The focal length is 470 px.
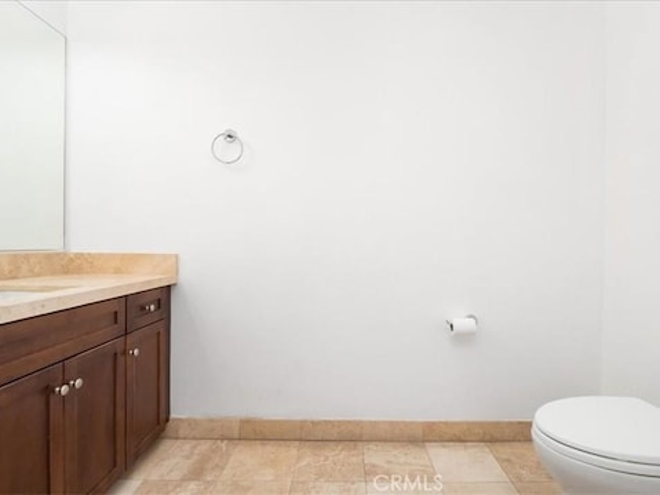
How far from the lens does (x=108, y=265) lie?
2.24 metres

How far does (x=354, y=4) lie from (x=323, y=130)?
61 cm

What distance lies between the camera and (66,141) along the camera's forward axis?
7.37 feet

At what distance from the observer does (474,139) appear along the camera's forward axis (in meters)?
2.16

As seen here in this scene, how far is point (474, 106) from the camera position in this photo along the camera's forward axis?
216cm

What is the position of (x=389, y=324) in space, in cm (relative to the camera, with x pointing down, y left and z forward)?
(36, -28, 219)

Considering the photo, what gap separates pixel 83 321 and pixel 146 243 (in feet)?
2.52

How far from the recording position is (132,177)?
224 centimetres

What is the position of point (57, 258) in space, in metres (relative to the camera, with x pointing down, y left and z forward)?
(0.05, 1.24, 2.20)

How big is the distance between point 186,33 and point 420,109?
115 cm

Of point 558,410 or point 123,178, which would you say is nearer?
point 558,410

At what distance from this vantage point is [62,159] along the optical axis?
223cm

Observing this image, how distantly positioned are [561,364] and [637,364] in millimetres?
318

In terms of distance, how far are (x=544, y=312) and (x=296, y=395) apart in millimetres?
1236

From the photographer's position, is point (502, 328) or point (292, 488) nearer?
point (292, 488)

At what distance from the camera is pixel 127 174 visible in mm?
2241

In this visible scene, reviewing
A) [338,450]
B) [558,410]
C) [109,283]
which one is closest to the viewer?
[558,410]

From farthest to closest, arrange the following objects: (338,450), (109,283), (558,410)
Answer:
(338,450)
(109,283)
(558,410)

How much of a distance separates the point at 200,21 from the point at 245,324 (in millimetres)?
1437

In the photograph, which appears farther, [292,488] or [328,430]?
[328,430]

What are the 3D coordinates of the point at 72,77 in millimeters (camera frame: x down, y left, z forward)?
(-792, 1200, 2244)

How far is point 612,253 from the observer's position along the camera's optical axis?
2092 mm

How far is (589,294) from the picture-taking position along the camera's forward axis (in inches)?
84.6
